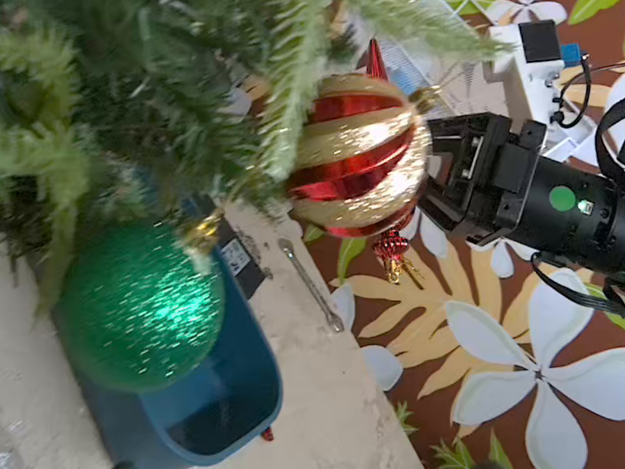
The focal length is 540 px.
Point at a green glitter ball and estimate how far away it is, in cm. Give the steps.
Pixel: (142, 303)
Edge pixels: (59, 308), (223, 308)
Apparent span = 223 - 59 = 164 px
Real span ≈ 5.4 cm
Distance = focal length · real span / apparent span = 540 · 5.4 / 164 = 17.8 cm
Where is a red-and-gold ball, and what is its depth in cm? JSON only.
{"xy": [361, 159], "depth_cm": 23.7}
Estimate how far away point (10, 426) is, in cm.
35.1
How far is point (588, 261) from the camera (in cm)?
33.6
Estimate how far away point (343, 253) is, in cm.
89.4
